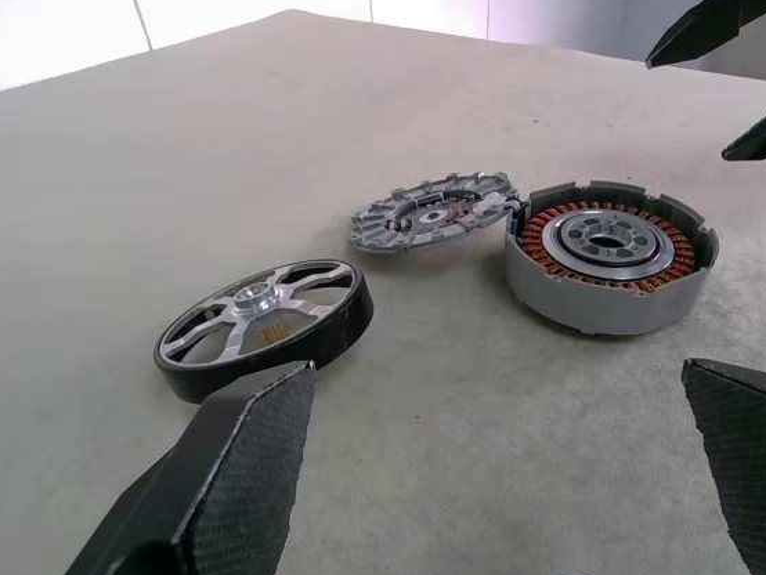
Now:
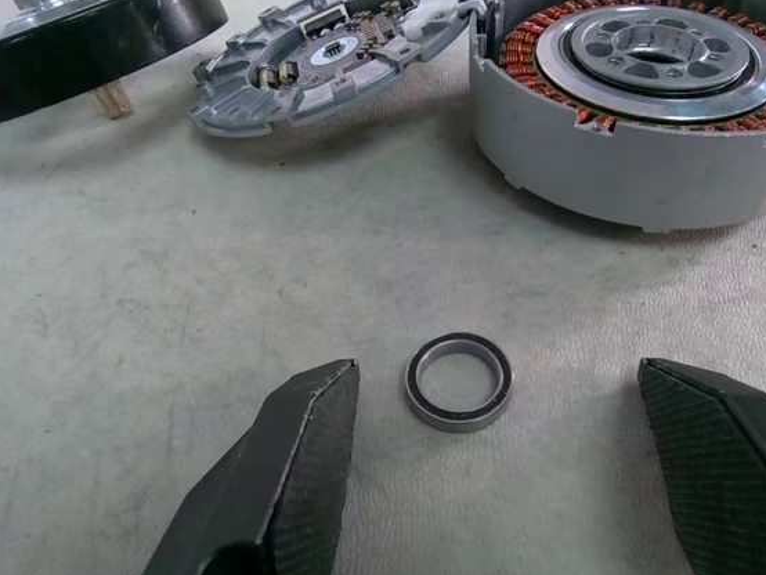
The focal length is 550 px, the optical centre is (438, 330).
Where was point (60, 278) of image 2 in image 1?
hidden
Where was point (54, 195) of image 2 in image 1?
hidden
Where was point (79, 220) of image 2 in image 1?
hidden
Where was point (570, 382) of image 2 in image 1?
out of view
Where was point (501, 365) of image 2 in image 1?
out of view
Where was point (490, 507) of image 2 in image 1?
out of view
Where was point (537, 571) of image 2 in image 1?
out of view
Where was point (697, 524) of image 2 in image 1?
on the gripper
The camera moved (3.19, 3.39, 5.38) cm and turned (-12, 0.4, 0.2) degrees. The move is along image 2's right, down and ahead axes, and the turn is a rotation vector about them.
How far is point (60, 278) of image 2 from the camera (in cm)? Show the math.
In image 1: hidden, so can't triangulate
Depth by eye ≈ 12.5 cm
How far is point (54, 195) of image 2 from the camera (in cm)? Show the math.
In image 1: hidden, so can't triangulate
Depth by eye ≈ 14.4 cm
